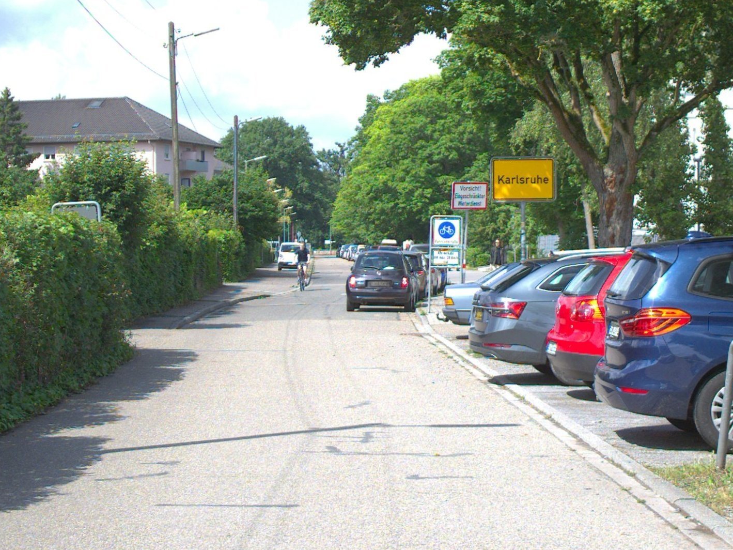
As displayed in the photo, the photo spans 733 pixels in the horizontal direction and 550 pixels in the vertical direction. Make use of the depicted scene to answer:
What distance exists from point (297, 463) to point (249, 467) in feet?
1.36

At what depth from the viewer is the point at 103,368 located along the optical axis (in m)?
20.7

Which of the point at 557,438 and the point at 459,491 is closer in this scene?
the point at 459,491

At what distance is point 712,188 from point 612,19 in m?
17.8

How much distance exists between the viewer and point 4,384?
567 inches

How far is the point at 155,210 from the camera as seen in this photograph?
34.2 m

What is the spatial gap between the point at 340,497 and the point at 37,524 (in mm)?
2023

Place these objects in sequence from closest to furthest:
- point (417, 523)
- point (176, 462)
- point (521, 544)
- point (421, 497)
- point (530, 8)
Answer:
point (521, 544) < point (417, 523) < point (421, 497) < point (176, 462) < point (530, 8)

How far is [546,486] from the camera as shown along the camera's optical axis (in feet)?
38.2

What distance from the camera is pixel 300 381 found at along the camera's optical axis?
2092 centimetres

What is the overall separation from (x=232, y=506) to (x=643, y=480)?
291 cm

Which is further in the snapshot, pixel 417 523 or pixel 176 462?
pixel 176 462

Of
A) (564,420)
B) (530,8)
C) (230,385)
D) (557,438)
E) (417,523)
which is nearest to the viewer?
(417,523)

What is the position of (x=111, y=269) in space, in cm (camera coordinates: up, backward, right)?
(7, -2116, -305)

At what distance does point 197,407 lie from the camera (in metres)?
17.2

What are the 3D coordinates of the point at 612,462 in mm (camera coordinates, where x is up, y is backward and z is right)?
(-1368, -13042, 1808)

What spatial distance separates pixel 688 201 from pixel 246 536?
3247 cm

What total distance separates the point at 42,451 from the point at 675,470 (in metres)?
4.71

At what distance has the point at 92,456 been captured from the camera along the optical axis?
43.2 ft

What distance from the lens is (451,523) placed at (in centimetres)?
996

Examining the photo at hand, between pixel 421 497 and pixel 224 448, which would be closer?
pixel 421 497

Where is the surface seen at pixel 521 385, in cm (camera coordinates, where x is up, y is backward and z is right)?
(-126, -2033, 178)

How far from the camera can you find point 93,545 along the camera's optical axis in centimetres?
913
